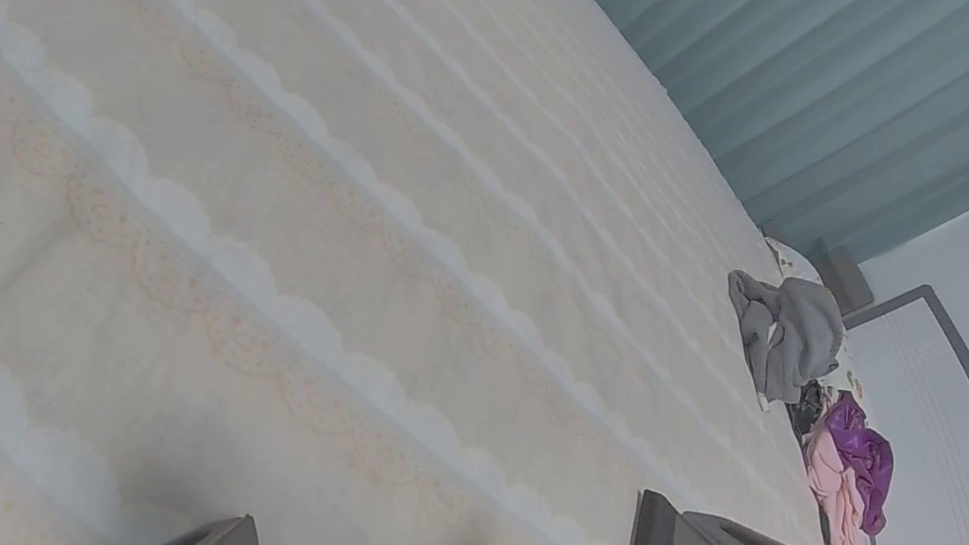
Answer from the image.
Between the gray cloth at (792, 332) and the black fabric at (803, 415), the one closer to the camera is the gray cloth.
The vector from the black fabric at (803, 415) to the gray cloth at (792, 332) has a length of 20cm.
